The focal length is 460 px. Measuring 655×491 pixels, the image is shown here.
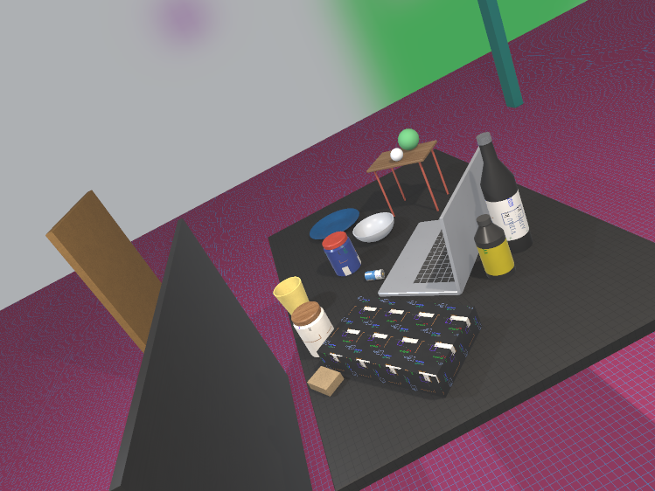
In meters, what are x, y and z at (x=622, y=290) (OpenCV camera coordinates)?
(0.566, 0.087, 0.893)

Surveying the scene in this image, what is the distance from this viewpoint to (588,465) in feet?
4.303

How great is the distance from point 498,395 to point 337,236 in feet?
2.220

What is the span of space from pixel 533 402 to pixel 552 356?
0.829 m

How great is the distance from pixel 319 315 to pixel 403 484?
2.586 feet

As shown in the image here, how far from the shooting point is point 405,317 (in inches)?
39.85

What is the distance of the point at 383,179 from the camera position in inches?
74.82

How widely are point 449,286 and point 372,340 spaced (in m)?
0.249

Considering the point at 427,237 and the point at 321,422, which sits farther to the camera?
the point at 427,237

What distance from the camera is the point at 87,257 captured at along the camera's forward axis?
2253mm

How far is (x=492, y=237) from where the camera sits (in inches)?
40.23

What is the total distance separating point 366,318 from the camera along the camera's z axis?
3.509 ft

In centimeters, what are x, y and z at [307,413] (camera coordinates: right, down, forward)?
(-8.4, 70.9, 195.7)

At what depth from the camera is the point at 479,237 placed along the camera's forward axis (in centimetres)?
103.8

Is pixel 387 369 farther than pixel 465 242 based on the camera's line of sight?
No

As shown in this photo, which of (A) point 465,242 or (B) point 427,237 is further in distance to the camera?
(B) point 427,237

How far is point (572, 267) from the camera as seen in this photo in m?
1.003

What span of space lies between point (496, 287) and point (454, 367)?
259mm

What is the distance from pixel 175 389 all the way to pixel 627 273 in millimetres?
970

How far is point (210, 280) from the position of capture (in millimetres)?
1752

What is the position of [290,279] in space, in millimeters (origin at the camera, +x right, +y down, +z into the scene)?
(-104, 96, 1322)

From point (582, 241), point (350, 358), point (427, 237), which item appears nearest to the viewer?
point (350, 358)

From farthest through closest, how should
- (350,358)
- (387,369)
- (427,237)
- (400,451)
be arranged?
(427,237) > (350,358) > (387,369) > (400,451)
